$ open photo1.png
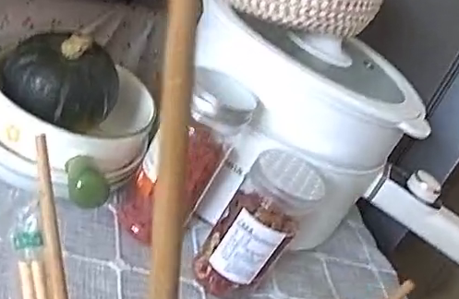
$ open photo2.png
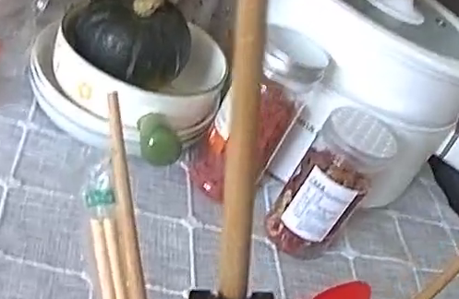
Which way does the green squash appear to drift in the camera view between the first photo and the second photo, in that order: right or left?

Right

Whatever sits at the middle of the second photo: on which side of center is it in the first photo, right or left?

Left

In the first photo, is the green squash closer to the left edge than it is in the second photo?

Yes

